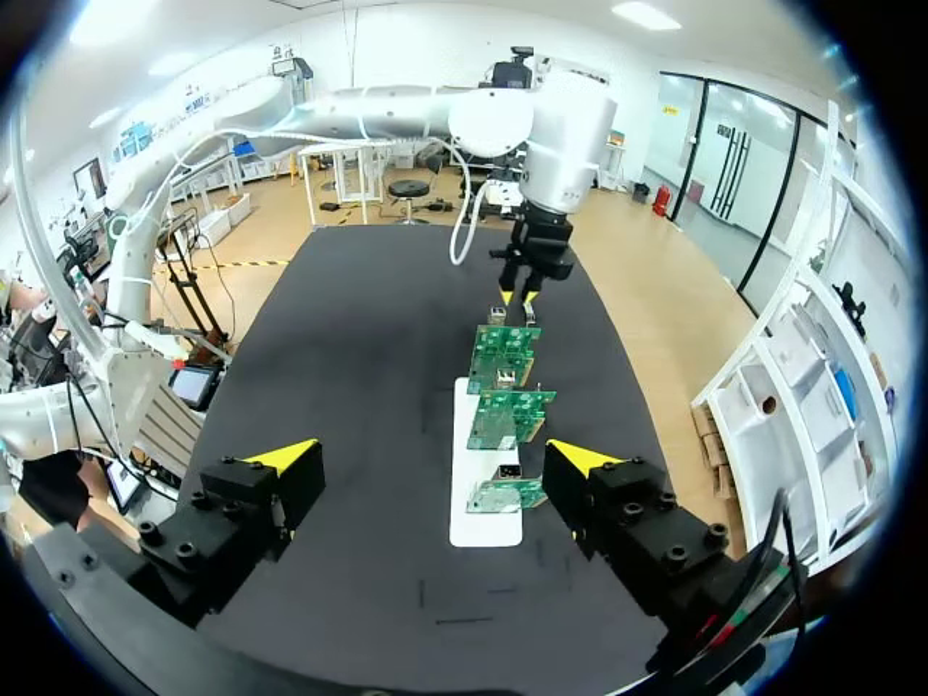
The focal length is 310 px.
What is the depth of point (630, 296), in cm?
185.3
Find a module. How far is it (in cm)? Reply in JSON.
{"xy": [503, 351], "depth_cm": 32.2}
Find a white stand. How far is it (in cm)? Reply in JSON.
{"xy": [471, 529], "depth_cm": 28.5}
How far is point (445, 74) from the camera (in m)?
2.782
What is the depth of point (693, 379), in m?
1.357
